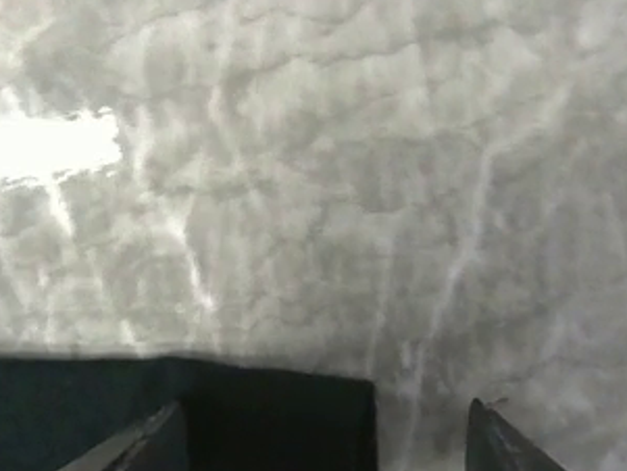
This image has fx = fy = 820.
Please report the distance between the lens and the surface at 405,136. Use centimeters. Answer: 13.9
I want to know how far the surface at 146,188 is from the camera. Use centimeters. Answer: 14.5
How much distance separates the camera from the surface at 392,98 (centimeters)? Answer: 13.8
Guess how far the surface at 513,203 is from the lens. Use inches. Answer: 5.5
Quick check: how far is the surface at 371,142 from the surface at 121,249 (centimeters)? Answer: 4.8
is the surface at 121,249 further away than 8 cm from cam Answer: Yes.
